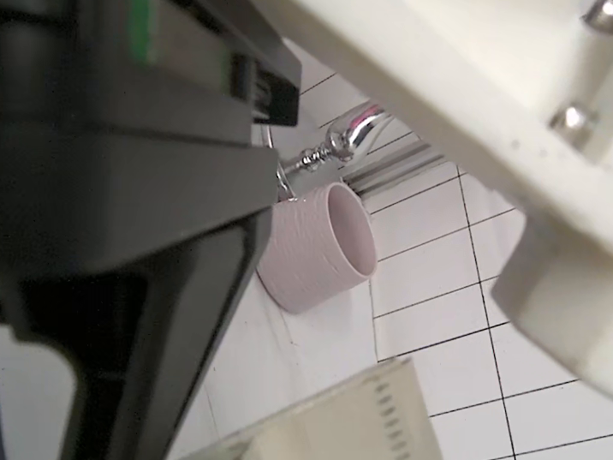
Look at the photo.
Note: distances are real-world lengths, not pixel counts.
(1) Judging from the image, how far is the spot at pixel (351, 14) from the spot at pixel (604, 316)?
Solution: roughly 43 millimetres
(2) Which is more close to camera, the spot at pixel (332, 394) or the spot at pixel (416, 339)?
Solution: the spot at pixel (332, 394)
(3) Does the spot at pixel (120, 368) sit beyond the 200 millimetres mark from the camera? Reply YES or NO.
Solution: NO
